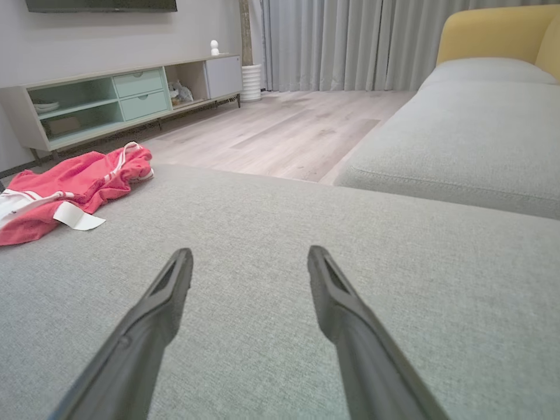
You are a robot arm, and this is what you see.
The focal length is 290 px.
Need the farther of the spot at (252, 158) and the spot at (514, 398) from the camera.
That would be the spot at (252, 158).
Of the spot at (171, 318) and the yellow backrest near (525, 35), which sits deeper in the scene?
The yellow backrest near (525, 35) is the farther one.
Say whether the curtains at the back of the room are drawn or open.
drawn closed
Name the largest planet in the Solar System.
Jupiter is the largest planet in the Solar System.
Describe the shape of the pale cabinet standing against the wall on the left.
long, low and rectangular
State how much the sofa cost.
The photo can't show what the sofa cost, so I can't tell.
